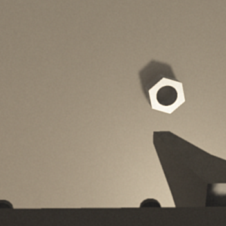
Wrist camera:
Q1. aim check on the nut, tolerance 4 cm
A1. nope

Q2. How far ahead, along the approach direction, is the nut from the gripper fingers? Report lengths in centimeters.
A2. approximately 6.9 cm

